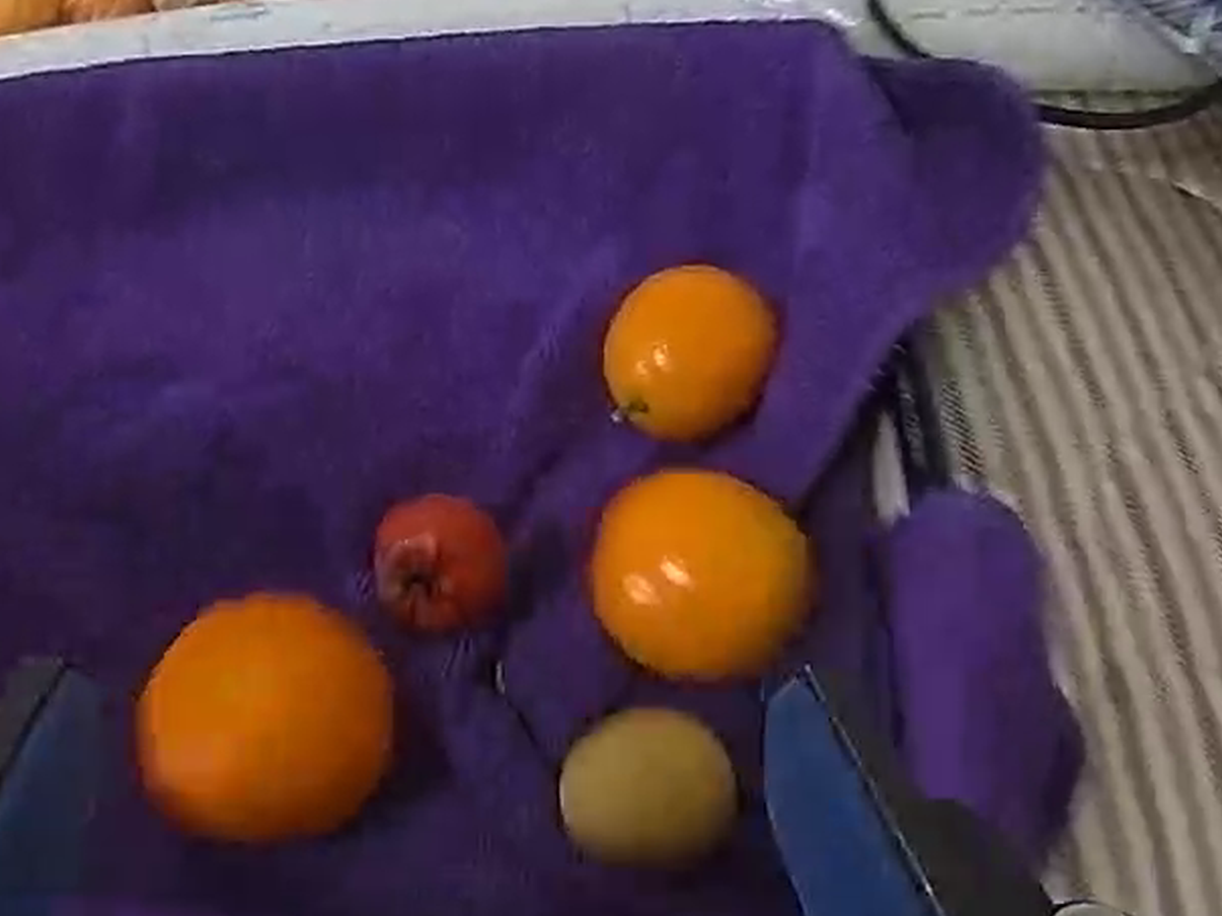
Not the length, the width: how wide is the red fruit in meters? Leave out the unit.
0.022
